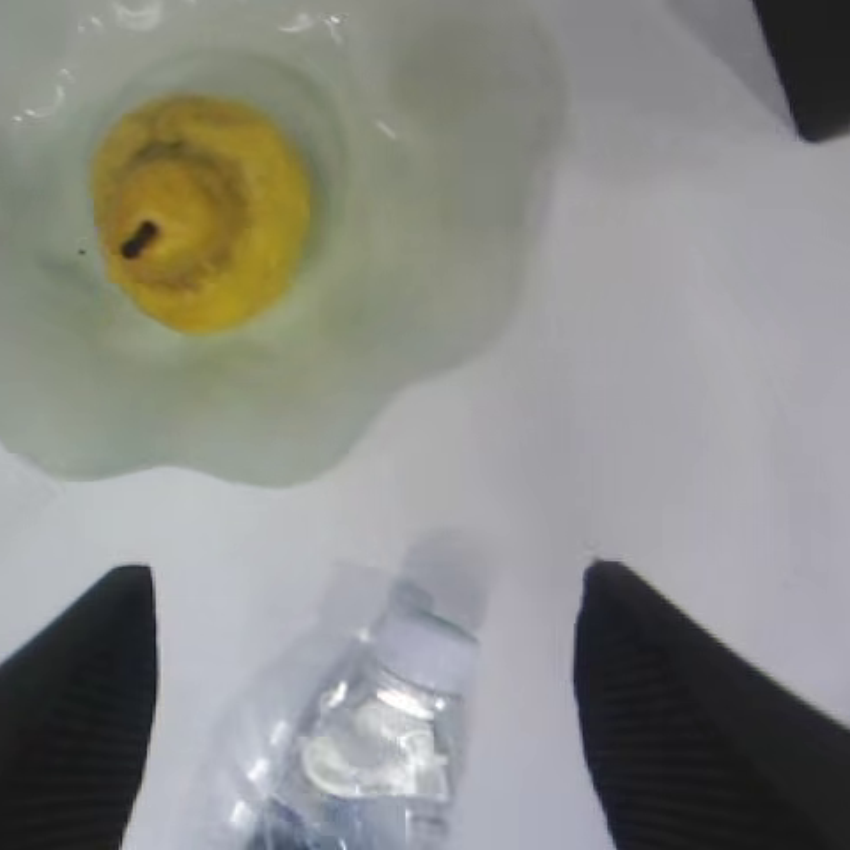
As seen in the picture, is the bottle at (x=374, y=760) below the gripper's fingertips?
Yes.
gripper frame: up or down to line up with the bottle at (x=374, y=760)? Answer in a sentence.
In the end effector's frame, pointing straight at the bottle at (x=374, y=760) requires the gripper to move down.
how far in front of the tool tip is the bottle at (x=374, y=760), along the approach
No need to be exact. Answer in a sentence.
The gripper's remaining advance to be level with the bottle at (x=374, y=760) is 11 cm.
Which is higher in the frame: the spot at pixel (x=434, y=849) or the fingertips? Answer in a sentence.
In the frame, the fingertips appear higher than the spot at pixel (x=434, y=849).
